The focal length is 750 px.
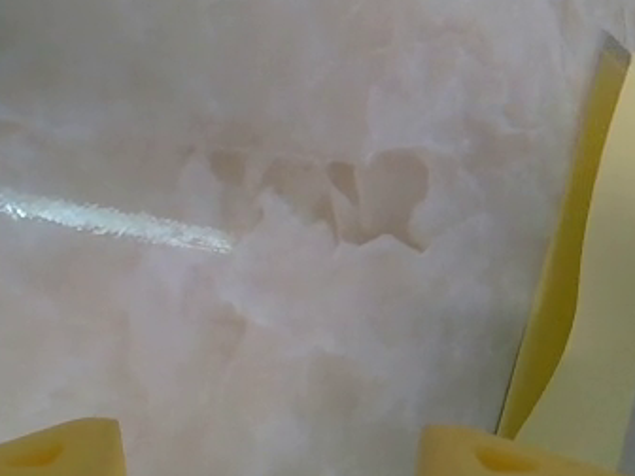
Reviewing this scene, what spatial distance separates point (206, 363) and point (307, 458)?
0.151ft

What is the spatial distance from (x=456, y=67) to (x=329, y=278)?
0.243ft

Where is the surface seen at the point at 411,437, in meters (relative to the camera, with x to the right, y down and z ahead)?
(0.028, 0.059, 0.229)

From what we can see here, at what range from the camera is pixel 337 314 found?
199 mm

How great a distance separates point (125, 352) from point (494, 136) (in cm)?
13.5

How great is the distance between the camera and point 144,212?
0.154 meters

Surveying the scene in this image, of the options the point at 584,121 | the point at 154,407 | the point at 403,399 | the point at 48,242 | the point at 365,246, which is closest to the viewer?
the point at 48,242

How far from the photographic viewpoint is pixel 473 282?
0.239 metres

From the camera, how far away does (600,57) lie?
10.70 inches

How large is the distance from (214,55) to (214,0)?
1.2cm

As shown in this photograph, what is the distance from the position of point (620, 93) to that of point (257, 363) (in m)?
0.187

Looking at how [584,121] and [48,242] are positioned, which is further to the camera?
[584,121]

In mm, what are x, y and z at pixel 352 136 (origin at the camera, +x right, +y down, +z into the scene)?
(9, -26, 192)

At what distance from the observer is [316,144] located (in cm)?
18.4

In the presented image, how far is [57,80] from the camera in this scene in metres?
0.136

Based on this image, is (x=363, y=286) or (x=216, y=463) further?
(x=363, y=286)

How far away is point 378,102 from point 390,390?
0.082 meters

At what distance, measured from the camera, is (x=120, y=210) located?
0.150 metres

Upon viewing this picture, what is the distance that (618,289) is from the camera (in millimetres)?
309

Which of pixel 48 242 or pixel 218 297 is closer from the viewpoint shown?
pixel 48 242

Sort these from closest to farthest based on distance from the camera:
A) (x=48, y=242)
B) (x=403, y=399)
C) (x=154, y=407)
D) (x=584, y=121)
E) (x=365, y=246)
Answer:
(x=48, y=242), (x=154, y=407), (x=365, y=246), (x=403, y=399), (x=584, y=121)

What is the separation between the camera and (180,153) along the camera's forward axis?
15.8cm

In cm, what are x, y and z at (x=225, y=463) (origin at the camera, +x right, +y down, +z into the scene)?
(-2.2, 5.4, 18.1)
